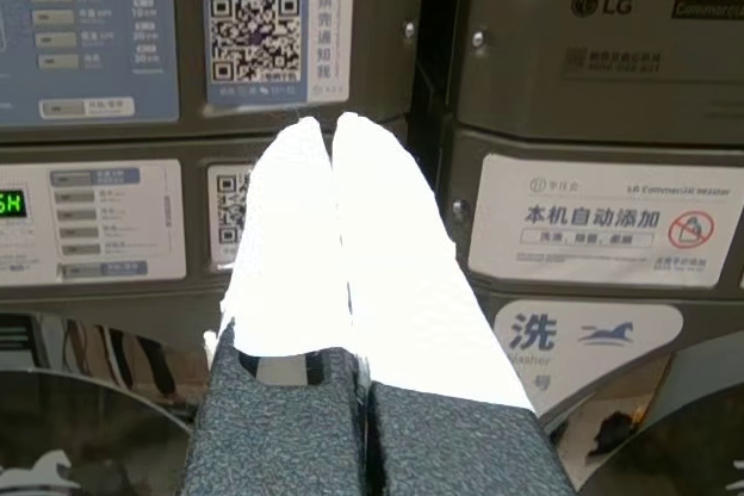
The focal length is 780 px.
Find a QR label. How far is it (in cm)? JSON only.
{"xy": [254, 18], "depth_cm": 52.8}
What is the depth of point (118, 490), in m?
0.749
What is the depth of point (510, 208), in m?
0.587
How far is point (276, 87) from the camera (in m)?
0.552
